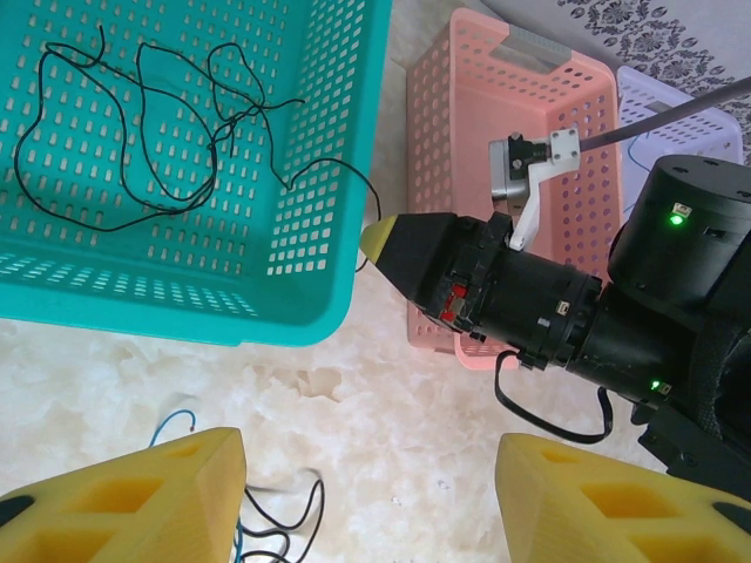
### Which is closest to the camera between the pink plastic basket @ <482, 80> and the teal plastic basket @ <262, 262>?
the teal plastic basket

